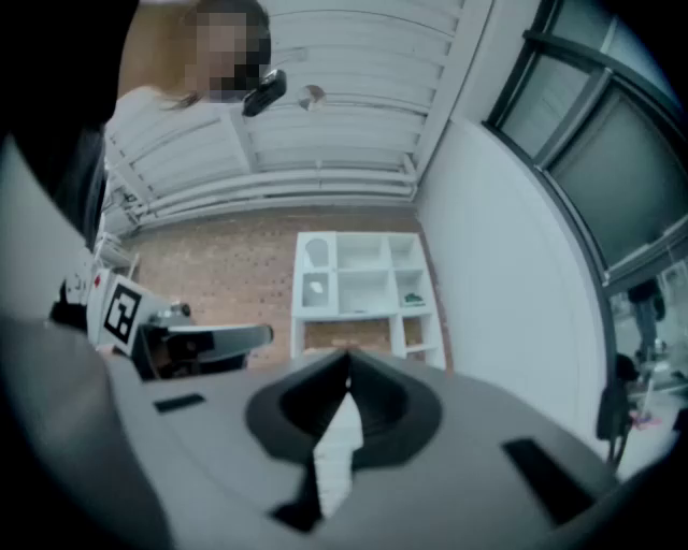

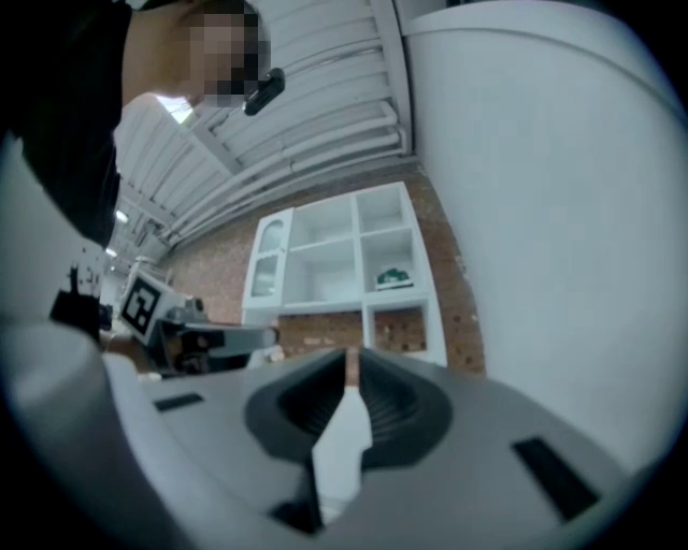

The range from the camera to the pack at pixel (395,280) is 68 cm.
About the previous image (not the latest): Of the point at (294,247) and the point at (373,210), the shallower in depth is the point at (294,247).
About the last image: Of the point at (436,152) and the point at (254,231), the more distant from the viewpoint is the point at (254,231).
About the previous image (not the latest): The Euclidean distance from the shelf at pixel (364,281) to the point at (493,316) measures 100 cm.
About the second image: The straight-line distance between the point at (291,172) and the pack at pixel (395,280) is 138 cm.
